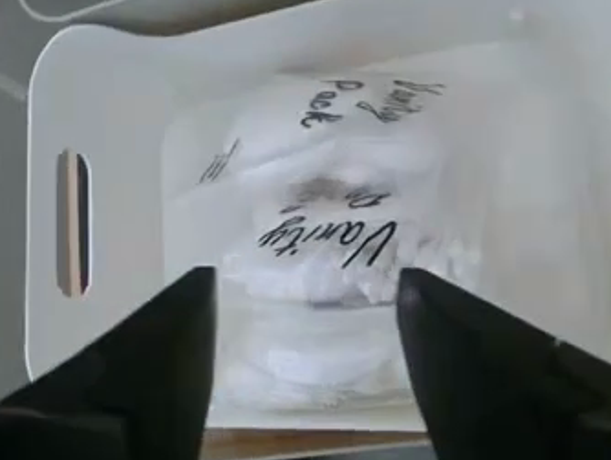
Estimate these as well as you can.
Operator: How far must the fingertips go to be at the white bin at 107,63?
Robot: 6.1 in
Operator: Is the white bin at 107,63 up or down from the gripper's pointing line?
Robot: up
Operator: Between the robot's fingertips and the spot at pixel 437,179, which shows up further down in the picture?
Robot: the robot's fingertips
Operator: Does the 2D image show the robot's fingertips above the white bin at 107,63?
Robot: no
